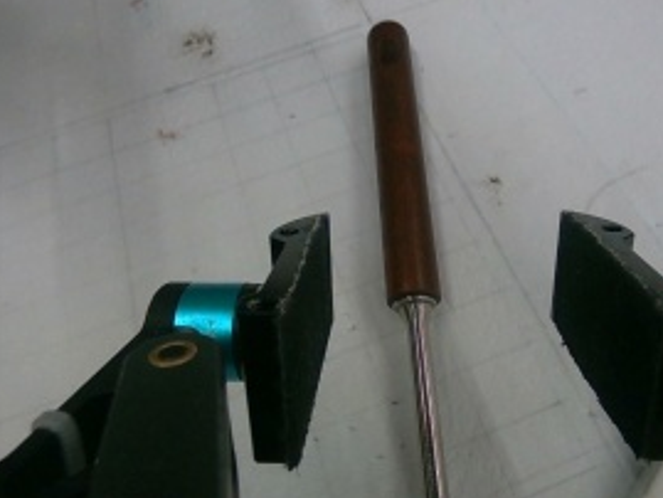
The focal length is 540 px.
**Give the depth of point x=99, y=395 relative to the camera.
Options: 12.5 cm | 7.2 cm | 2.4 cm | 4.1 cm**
7.2 cm

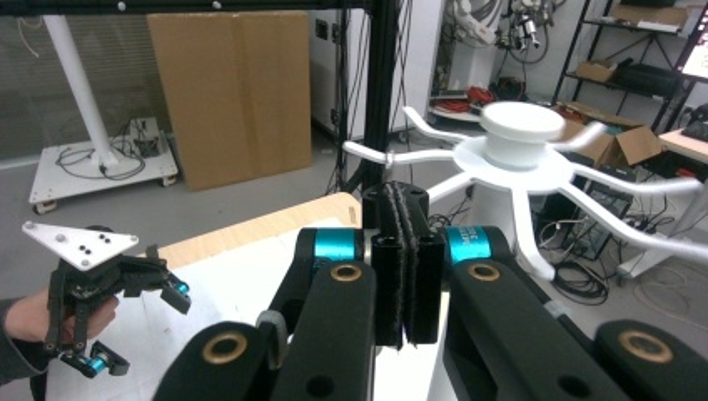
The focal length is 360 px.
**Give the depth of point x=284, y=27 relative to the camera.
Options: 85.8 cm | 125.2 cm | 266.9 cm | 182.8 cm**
182.8 cm

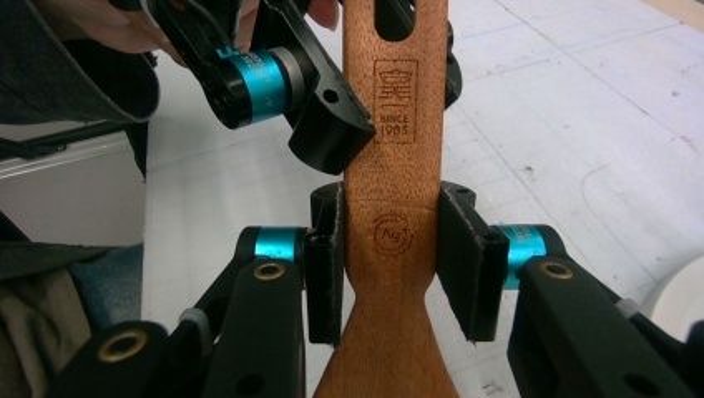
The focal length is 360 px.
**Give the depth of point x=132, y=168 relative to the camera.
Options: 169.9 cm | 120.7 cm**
120.7 cm

